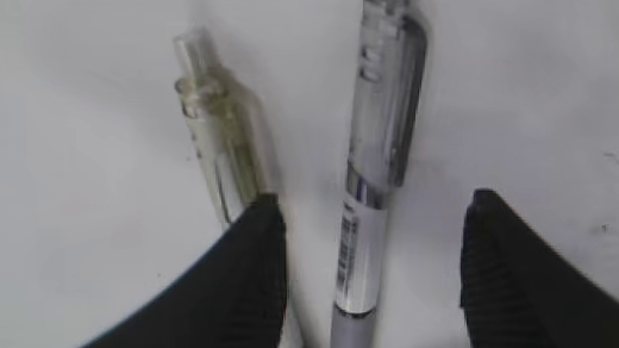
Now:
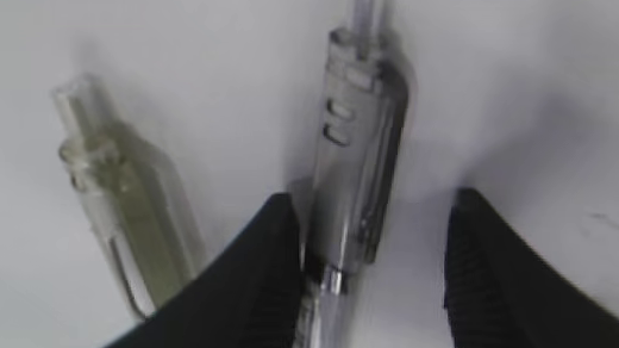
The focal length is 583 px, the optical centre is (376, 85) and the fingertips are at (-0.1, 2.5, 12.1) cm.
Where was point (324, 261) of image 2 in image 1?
[363, 182]
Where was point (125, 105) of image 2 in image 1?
[227, 53]
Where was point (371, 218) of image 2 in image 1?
[400, 148]
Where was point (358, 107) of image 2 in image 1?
[387, 53]
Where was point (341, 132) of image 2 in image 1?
[373, 73]
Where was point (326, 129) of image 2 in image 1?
[362, 71]
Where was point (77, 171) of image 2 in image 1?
[190, 101]
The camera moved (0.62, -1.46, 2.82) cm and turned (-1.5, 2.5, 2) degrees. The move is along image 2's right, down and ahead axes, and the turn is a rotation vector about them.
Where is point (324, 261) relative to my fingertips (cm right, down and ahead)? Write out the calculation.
Same point in image 1: (363, 182)
Lens distortion: small
Corrected for the turn = (363, 182) rotated by (1.5, -2.5, -2) degrees = (341, 167)
Shift in y = 167 - 261 = -94 px
Pixels from centre = 167 - 85 = 82 px
Depth = (focal length × move down - pixels from centre × move ahead) / shift = (583 × (-1.46) - 82 × 2.82) / (-94) = (-851.18 - 231.24) / (-94) = -1082.42 / (-94) = 11.5 cm
Right of the camera = (x - centre x) × depth / focal length = (324 - 376) × 11.5 / 583 = -1.0 cm
Down from the camera = (y - centre y) × depth / focal length = (261 - 85) × 11.5 / 583 = 3.5 cm
Offset = (right, down, depth) - fingertips = (-1.0, 3.5, 11.5) - (-0.1, 2.5, 12.1) = (-0.9, 1.0, -0.6) cm
Between the fingers? yes
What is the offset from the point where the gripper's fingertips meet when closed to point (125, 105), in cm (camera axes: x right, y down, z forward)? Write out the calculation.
Same point in image 1: (227, 53)
Lens distortion: small
Corrected for the turn = (227, 53) rotated by (1.5, -2.5, -2) degrees = (198, 43)
Shift in x = 198 - 125 = 73 px
Pixels from centre = 198 - 376 = -178 px
Depth = (focal length × move right - pixels from centre × move ahead) / shift = (583 × 0.62 - (-178) × 2.82) / 73 = (361.46 - (-501.96)) / 73 = 863.42 / 73 = 11.8 cm
Right of the camera = (x - centre x) × depth / focal length = (125 - 376) × 11.8 / 583 = -5.1 cm
Down from the camera = (y - centre y) × depth / focal length = (105 - 85) × 11.8 / 583 = 0.4 cm
Offset = (right, down, depth) - fingertips = (-5.1, 0.4, 11.8) - (-0.1, 2.5, 12.1) = (-5.0, -2.1, -0.3) cm
Between the fingers? no
